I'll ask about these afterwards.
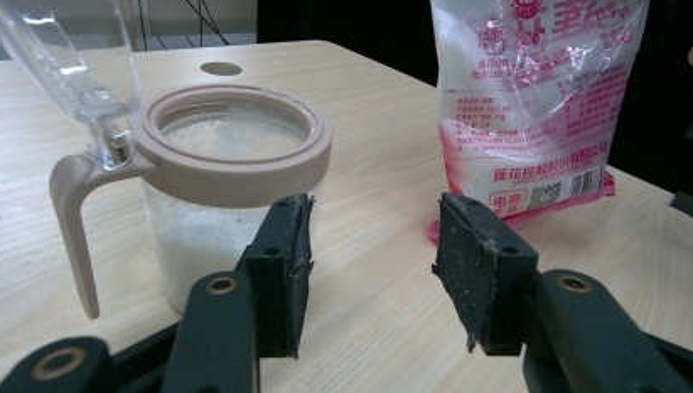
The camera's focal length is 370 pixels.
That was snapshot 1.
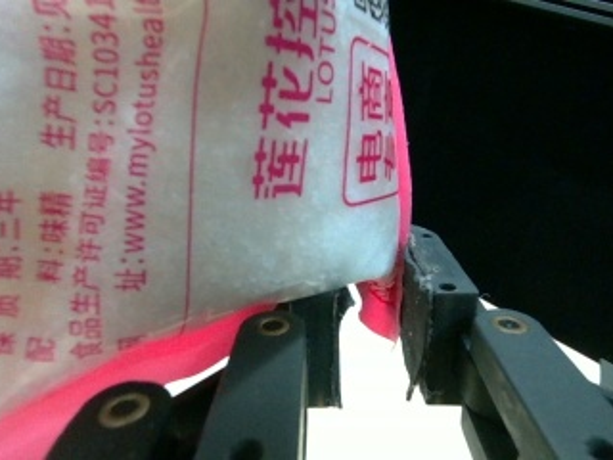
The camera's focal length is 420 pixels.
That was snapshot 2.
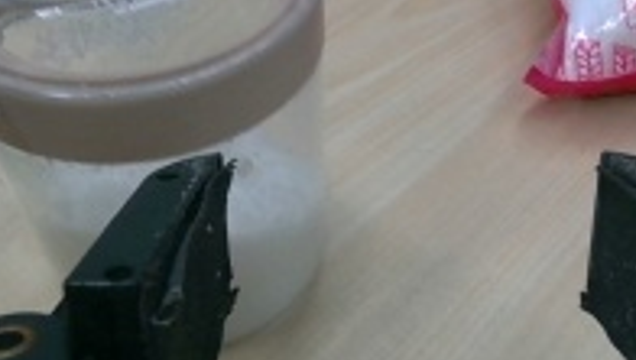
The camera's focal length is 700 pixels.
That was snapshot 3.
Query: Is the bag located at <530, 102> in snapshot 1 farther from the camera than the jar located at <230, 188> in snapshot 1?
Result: yes
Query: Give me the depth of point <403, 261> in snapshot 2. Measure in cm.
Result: 9.2 cm
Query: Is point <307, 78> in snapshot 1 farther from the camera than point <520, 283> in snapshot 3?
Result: yes
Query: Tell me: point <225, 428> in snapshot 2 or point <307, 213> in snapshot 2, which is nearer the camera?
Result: point <225, 428> in snapshot 2
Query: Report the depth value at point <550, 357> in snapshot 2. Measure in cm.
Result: 6.2 cm
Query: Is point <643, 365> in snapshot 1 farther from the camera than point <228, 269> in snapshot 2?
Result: no
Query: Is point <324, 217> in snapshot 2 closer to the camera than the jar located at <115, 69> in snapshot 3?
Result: yes
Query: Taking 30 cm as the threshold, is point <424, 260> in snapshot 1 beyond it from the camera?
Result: no
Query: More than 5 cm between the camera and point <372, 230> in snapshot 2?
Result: yes
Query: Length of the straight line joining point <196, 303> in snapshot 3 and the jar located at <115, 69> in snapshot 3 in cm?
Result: 5.8 cm
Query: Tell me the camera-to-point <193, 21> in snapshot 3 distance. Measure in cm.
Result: 12.9 cm
